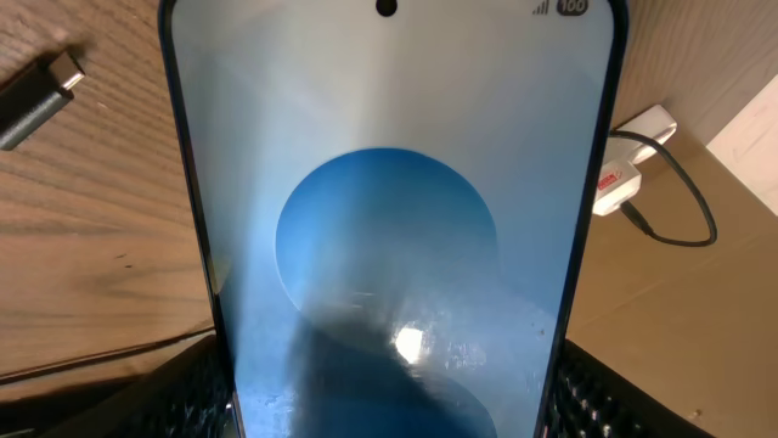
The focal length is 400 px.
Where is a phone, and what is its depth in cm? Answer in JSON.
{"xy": [393, 122], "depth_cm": 7.1}
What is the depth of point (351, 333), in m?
0.085
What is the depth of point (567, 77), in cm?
6.6
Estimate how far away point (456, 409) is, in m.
0.093
